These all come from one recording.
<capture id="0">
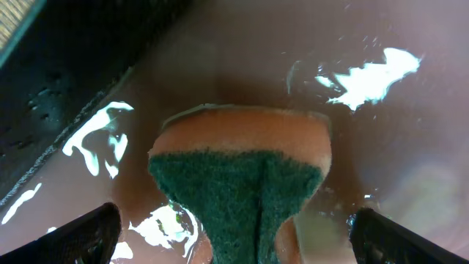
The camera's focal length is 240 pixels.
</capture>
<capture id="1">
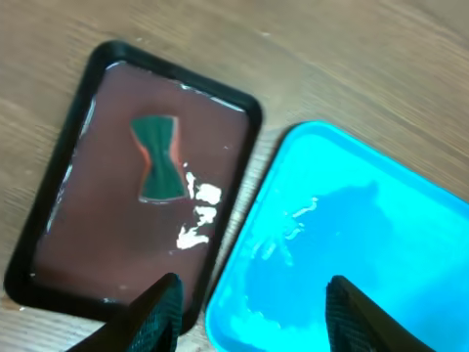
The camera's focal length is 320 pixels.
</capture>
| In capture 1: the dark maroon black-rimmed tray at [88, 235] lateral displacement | Left 17.9 cm |
